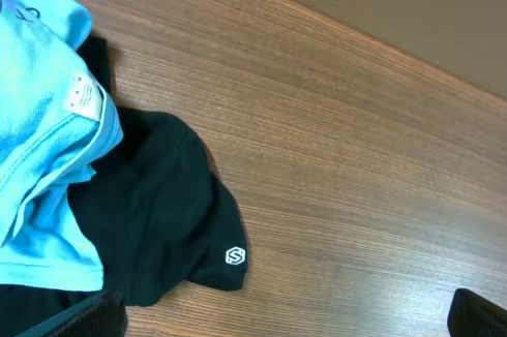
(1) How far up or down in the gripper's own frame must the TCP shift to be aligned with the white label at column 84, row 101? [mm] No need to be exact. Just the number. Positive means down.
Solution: -25
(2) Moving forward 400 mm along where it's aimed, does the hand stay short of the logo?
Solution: No.
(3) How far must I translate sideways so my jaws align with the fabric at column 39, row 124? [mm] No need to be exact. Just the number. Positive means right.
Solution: -163
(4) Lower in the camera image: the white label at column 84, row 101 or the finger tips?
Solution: The finger tips.
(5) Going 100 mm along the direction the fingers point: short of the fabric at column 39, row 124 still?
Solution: Yes.
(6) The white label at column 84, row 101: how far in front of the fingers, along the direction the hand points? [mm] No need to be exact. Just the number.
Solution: 155
